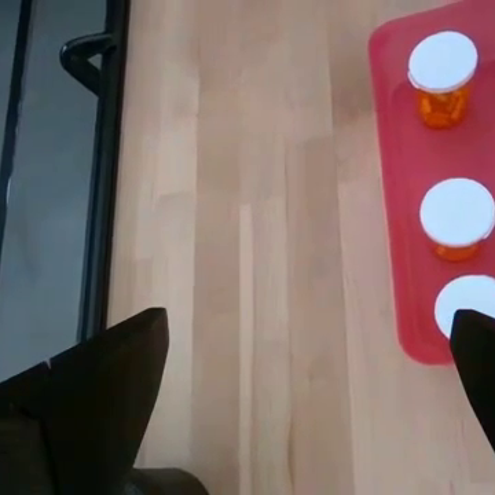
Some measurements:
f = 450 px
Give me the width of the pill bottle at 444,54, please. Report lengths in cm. 3.9 centimetres
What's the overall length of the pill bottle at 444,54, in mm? 74 millimetres
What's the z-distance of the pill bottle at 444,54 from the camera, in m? 0.315 metres
